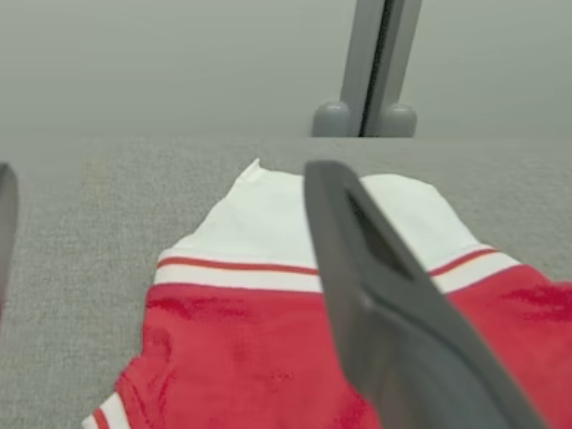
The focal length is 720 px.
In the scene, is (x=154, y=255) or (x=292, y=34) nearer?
(x=154, y=255)

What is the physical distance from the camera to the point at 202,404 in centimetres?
25.4

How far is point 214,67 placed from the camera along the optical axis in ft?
2.483

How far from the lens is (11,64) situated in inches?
27.96

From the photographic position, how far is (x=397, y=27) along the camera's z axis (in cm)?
77.7

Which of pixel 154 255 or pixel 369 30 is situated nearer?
pixel 154 255

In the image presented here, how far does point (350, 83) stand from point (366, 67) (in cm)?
2.5

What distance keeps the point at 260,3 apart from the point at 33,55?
0.241 metres

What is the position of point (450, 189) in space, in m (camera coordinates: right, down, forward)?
(0.090, -0.015, 0.421)

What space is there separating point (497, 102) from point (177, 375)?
671 mm

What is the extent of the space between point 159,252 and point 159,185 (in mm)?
68

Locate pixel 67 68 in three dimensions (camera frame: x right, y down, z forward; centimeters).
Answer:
(-22.7, -15.2, 72.4)

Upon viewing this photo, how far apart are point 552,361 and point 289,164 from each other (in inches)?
7.14

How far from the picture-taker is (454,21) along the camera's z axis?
0.779 meters

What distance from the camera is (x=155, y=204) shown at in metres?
0.376

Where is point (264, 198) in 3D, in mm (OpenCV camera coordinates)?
(-11, -8, 372)

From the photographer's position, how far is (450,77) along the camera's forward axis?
2.684 ft

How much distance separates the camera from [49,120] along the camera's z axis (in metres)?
0.755

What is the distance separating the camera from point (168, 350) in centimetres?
27.7

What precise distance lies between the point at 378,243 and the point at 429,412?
0.079ft
